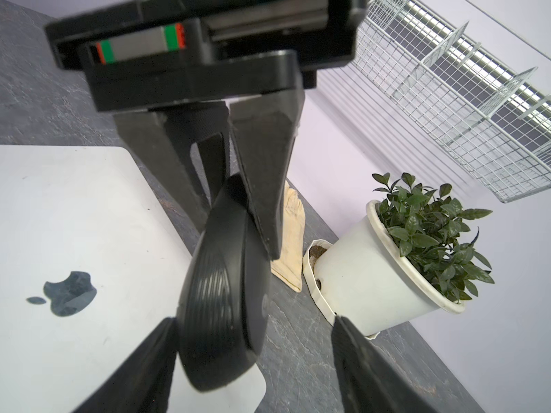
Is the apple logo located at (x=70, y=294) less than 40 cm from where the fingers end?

yes

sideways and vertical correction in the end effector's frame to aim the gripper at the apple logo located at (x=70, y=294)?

13.6 cm to the left, 4.7 cm down

